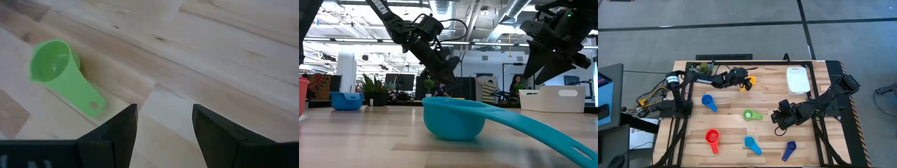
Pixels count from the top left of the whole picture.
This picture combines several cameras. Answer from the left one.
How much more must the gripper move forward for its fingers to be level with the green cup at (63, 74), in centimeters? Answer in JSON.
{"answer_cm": 9.0}
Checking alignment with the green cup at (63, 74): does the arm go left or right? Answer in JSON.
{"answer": "left"}
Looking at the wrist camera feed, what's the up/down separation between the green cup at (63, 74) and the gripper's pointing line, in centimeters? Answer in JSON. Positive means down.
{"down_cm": -0.1}
